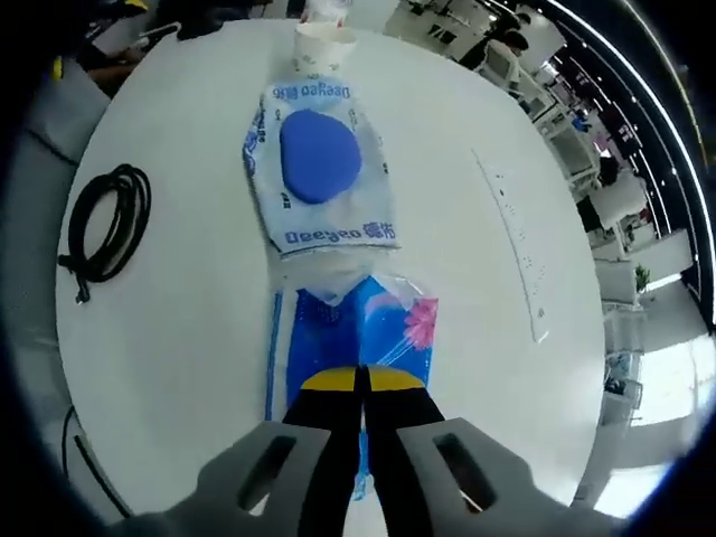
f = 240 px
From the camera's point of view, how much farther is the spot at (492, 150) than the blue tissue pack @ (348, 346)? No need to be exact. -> 24 centimeters
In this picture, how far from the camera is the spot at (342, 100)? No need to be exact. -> 23 centimeters
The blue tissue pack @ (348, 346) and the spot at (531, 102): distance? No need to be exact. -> 379 centimeters
